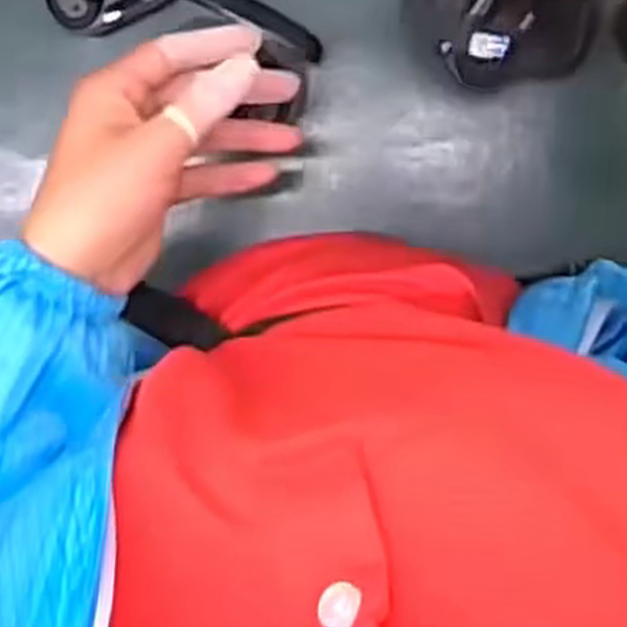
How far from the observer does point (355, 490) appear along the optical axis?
0.273 metres

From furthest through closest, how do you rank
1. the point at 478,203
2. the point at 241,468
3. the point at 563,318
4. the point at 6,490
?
1. the point at 478,203
2. the point at 563,318
3. the point at 6,490
4. the point at 241,468

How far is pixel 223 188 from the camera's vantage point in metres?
0.491

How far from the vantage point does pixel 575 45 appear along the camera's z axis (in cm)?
44.4

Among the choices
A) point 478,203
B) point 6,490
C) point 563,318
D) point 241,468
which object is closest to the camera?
point 241,468

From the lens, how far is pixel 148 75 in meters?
0.440

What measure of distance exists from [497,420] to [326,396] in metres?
0.050

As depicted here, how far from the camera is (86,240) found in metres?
0.413

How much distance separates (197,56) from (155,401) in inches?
7.39

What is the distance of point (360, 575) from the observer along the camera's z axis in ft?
0.848

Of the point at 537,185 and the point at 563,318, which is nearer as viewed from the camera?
the point at 563,318

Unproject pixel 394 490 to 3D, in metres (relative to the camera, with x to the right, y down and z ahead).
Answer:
(0.021, 0.045, 0.271)

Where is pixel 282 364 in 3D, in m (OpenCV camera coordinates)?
(-0.010, 0.016, 0.331)

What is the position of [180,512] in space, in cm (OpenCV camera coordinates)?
(-3.4, 5.0, 27.3)

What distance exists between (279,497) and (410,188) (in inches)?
15.16

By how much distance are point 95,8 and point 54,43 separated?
2.06 inches

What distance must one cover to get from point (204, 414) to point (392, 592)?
0.081m

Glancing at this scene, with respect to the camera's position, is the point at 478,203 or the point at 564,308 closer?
the point at 564,308

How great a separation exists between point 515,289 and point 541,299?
0.049 ft

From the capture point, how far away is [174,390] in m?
0.323

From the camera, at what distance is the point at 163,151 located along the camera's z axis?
0.417 meters

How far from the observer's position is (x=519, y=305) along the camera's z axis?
51.1 centimetres

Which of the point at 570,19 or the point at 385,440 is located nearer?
the point at 385,440
